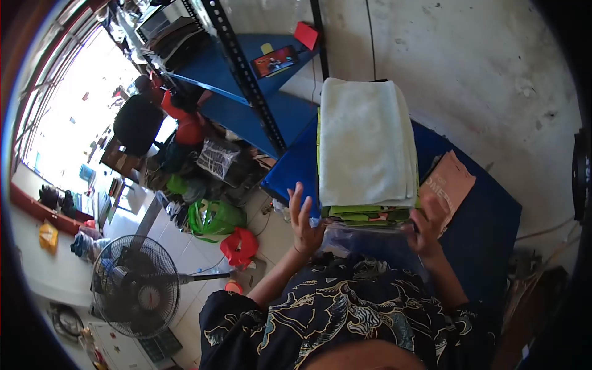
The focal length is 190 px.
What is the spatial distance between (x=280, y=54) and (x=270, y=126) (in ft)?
0.86

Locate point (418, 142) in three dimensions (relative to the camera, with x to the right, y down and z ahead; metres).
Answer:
(0.581, -0.166, 0.771)

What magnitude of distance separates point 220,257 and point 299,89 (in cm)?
135.5

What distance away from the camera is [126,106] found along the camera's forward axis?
132.4cm

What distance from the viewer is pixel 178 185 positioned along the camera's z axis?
3.943 ft

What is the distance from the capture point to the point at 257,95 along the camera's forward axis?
1.725ft

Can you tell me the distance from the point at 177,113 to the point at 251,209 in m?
1.04

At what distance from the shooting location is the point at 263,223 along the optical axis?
4.751 ft

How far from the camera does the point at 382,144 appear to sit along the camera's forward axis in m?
0.32

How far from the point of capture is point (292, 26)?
0.63 m

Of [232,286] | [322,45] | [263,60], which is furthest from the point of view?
[232,286]

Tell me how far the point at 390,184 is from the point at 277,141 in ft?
1.76

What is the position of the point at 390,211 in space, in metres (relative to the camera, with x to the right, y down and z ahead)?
(0.169, 0.064, 0.314)

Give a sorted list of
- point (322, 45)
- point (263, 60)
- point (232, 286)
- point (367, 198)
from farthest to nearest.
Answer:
point (232, 286) → point (322, 45) → point (263, 60) → point (367, 198)

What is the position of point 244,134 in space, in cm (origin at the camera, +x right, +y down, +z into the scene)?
(-34.0, -26.8, 115.6)

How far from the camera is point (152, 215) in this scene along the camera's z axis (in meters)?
1.71

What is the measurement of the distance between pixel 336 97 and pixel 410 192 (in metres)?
0.24

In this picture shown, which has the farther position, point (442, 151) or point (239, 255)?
point (239, 255)

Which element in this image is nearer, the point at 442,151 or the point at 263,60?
the point at 263,60

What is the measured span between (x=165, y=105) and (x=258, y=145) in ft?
3.37

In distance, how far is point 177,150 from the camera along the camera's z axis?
1.29 meters

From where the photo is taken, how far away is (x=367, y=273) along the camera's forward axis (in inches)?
13.04

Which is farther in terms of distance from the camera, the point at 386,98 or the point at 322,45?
the point at 322,45
